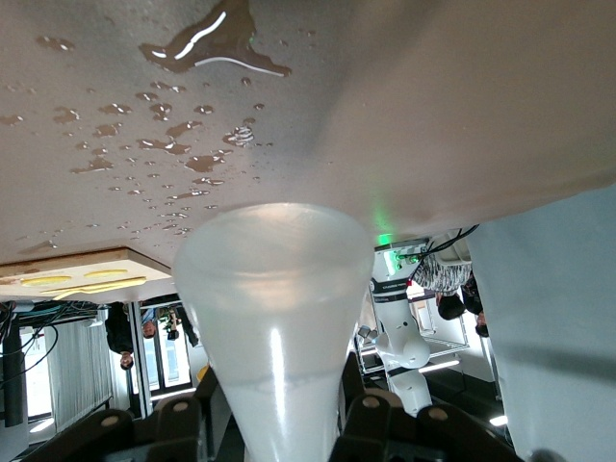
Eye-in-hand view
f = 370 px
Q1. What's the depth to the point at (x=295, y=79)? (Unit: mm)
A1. 174 millimetres.

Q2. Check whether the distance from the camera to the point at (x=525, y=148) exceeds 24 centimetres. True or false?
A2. True.

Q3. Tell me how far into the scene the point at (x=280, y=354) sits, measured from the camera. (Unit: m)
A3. 0.125 metres.

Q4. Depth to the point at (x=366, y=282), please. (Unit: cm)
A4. 14.1 centimetres.

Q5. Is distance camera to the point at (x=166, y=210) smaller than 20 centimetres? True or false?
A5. False.

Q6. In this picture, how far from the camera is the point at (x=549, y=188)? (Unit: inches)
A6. 24.8 inches.

